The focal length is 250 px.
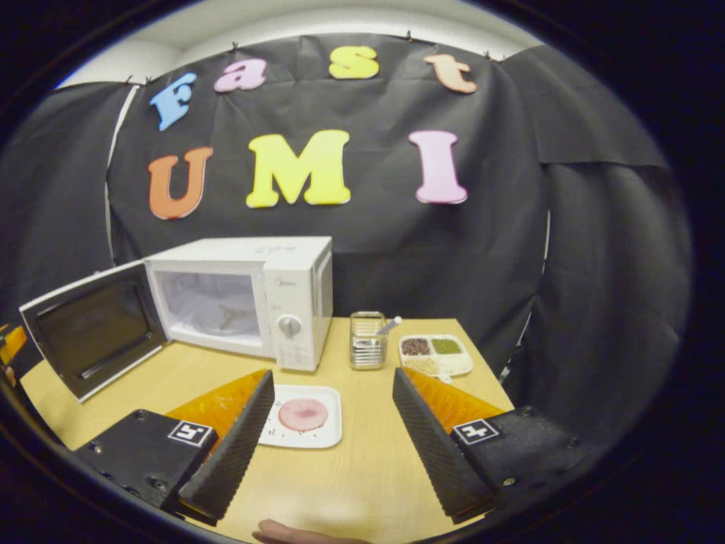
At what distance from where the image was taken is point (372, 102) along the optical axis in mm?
619

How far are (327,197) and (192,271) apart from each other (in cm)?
46.3

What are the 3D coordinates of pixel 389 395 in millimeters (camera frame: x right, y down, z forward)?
(59, 260, 398)

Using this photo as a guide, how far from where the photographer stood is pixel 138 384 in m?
0.281

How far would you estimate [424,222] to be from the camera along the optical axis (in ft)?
2.335

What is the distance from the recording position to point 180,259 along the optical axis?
0.409m

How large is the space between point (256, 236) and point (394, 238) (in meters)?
0.445

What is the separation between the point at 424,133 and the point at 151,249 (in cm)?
110.5

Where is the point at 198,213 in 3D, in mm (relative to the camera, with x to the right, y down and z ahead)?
(-565, -242, 683)

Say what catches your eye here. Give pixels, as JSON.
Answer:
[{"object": "bench", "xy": [361, 483]}, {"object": "microwave", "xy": [251, 298]}]

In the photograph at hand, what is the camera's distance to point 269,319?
412mm

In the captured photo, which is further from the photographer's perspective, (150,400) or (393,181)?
(393,181)

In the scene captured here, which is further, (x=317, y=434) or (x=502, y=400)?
(x=502, y=400)

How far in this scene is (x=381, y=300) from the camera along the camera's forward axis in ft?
2.565

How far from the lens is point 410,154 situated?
661mm

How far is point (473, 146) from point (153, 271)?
3.309ft

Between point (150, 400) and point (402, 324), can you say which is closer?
point (150, 400)

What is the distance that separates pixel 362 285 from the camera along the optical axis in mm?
767
